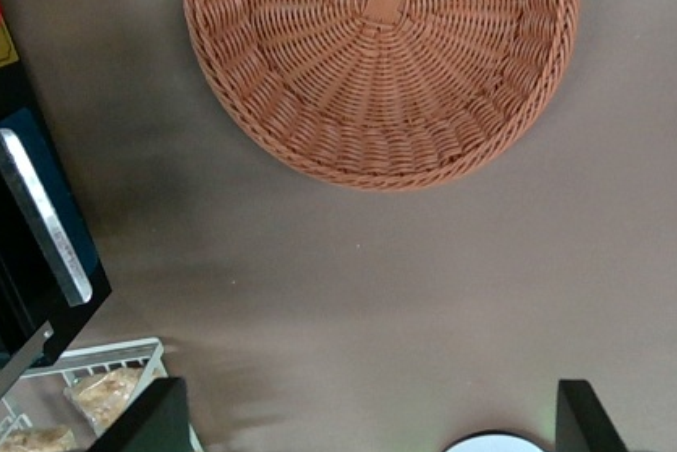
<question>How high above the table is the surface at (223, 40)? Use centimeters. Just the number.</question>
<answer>3.7</answer>
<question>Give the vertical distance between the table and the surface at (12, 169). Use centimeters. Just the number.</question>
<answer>11.6</answer>
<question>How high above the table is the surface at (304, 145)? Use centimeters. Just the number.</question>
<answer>4.3</answer>
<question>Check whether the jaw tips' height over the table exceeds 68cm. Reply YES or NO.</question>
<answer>NO.</answer>
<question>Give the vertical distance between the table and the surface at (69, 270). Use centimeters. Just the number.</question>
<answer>12.0</answer>
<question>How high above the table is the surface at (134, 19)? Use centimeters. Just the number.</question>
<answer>0.0</answer>
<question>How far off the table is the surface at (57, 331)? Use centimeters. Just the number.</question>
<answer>12.0</answer>
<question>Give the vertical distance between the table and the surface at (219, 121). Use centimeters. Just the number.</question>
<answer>0.0</answer>
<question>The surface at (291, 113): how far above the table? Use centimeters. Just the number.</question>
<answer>2.5</answer>
